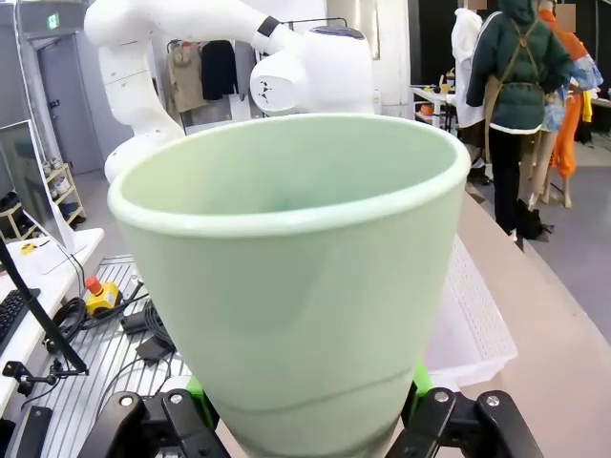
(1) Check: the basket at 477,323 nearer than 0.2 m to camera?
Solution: No.
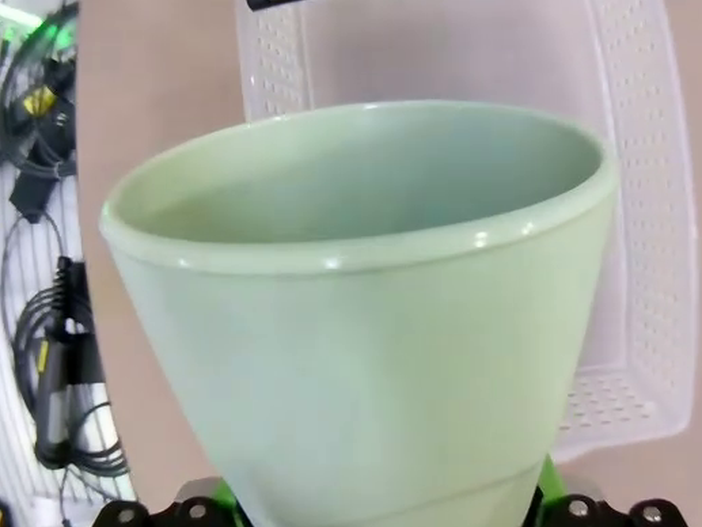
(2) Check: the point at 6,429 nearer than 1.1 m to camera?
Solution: Yes.
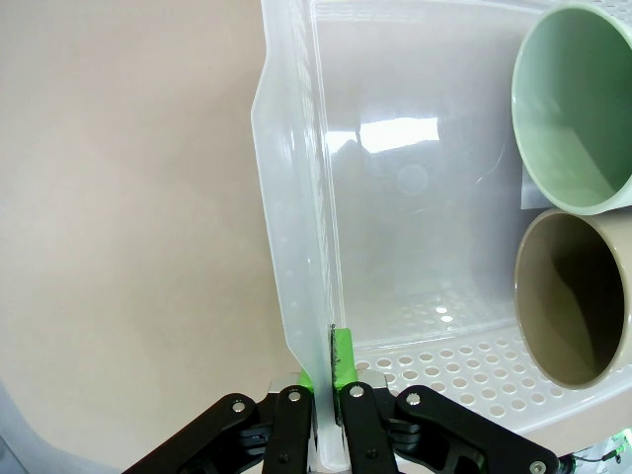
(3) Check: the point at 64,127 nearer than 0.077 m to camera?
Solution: No.
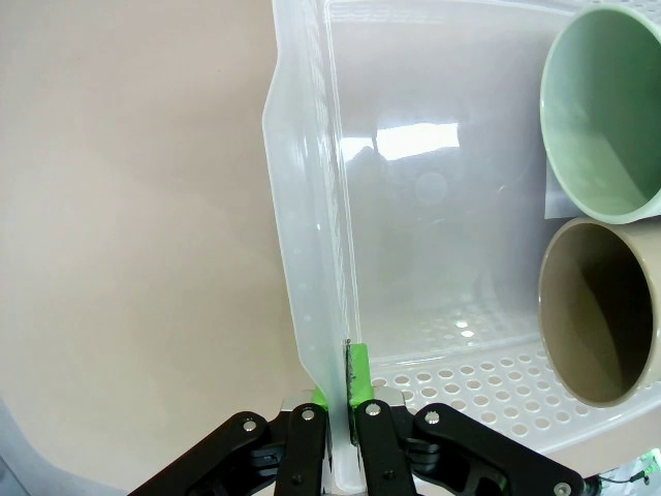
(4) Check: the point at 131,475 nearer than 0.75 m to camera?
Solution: Yes.
